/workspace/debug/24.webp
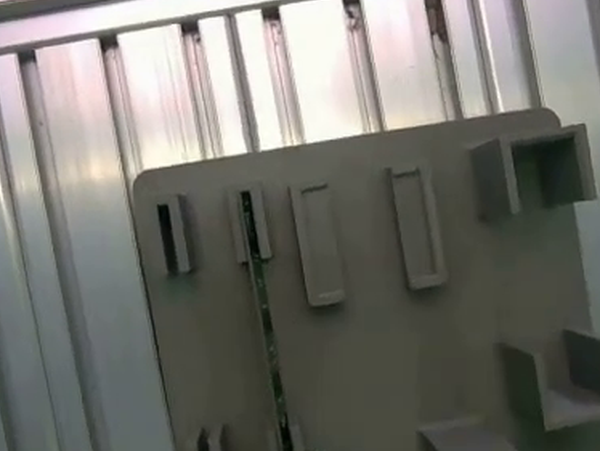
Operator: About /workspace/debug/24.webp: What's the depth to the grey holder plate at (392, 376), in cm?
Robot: I'd say 30.2cm.
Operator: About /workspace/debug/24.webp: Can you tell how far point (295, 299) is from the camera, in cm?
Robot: It's 30.0cm away.
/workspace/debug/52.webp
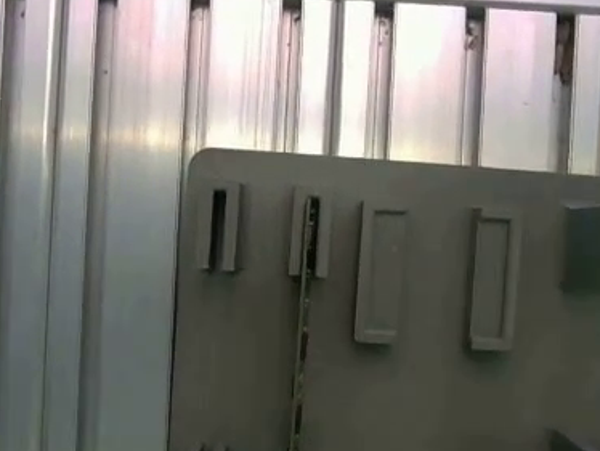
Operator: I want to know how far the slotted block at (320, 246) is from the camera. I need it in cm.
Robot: 24.6cm from the camera.
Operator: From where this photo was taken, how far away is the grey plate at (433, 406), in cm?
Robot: 26.7cm, roughly.
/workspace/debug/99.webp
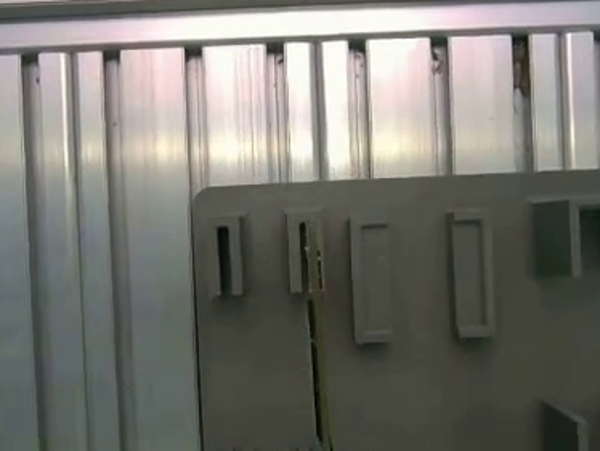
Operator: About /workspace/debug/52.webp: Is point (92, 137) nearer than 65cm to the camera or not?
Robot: yes
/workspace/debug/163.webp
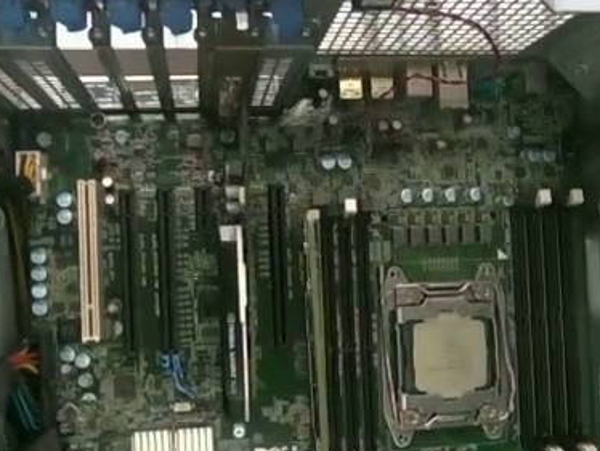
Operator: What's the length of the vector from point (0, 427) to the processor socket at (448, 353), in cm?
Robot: 23.4cm
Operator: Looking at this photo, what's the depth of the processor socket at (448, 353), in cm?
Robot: It's about 36.2cm away.
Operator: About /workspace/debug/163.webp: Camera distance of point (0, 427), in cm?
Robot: It's 26.7cm away.
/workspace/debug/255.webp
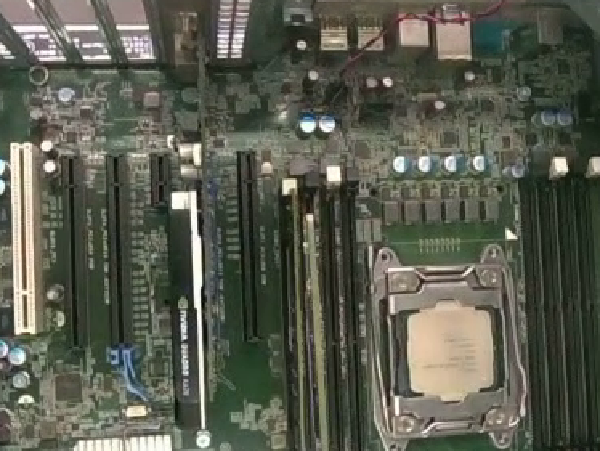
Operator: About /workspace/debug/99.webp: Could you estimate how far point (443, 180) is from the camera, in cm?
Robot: Its depth is about 30.3cm.
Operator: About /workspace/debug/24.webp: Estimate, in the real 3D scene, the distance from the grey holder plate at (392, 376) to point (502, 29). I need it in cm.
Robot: I get 17.7cm.
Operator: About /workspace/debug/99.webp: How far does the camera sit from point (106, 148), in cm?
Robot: 30.9cm, roughly.
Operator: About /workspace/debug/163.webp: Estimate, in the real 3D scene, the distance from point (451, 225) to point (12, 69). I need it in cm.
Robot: Roughly 24.3cm.
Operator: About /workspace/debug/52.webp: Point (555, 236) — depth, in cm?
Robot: Approximately 26.9cm.
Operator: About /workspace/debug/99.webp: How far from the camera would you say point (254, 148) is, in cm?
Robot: It's 30.8cm away.
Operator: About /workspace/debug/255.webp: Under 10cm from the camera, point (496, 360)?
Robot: no
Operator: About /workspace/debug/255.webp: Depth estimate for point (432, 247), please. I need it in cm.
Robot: 32.0cm.
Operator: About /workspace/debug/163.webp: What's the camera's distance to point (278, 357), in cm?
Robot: Roughly 35.7cm.
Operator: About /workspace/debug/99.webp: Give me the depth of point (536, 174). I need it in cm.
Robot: Looks like 30.5cm.
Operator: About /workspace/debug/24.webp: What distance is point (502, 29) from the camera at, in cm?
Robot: It's 31.5cm away.
